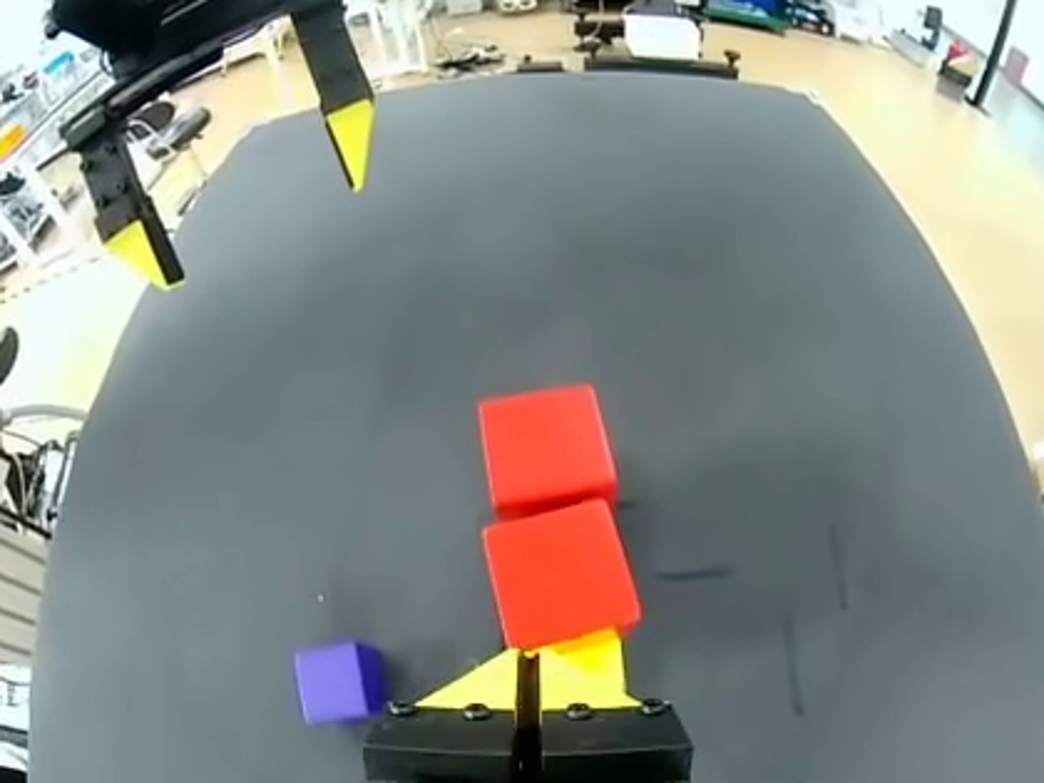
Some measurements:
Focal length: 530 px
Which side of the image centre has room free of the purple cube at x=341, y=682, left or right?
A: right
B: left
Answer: A
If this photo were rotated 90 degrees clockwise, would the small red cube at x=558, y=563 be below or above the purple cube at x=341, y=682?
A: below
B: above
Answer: A
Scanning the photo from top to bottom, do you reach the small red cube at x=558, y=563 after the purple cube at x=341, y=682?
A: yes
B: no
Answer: B
